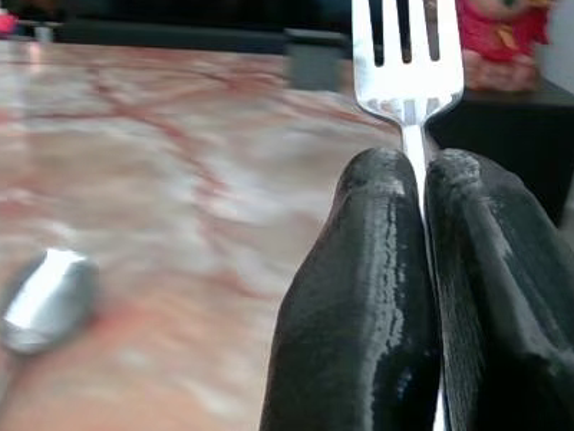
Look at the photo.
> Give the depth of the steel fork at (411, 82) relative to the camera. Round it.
12 centimeters
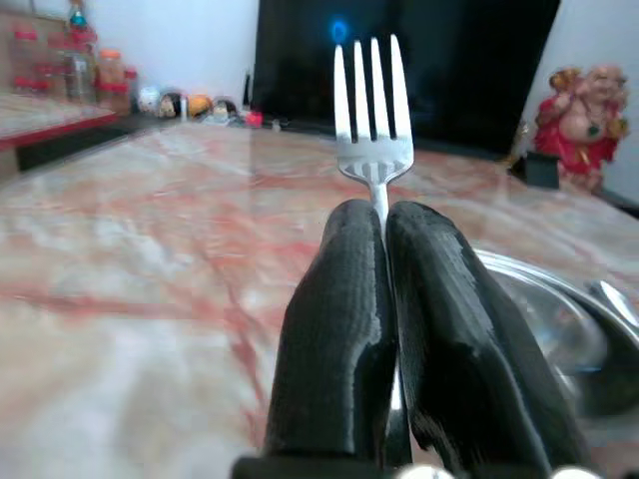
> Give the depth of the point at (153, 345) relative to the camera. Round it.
24 centimeters
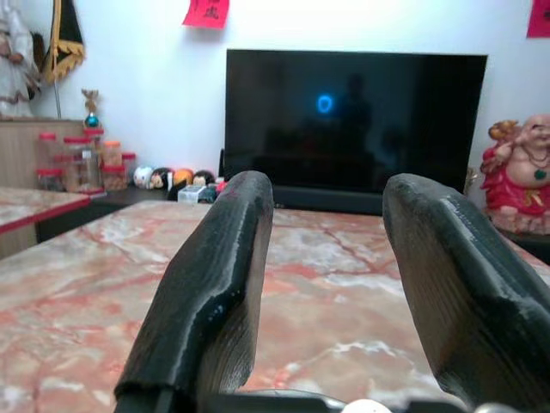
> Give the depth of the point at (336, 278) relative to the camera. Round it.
49 centimeters
